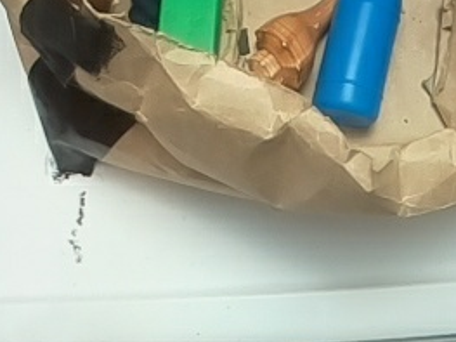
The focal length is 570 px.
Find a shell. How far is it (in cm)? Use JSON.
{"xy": [295, 44], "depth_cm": 27.5}
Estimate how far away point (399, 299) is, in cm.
29.1
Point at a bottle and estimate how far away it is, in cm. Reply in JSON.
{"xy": [361, 28], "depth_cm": 27.1}
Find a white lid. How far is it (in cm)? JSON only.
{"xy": [302, 254], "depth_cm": 29.4}
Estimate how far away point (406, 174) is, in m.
0.189
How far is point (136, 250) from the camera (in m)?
0.295
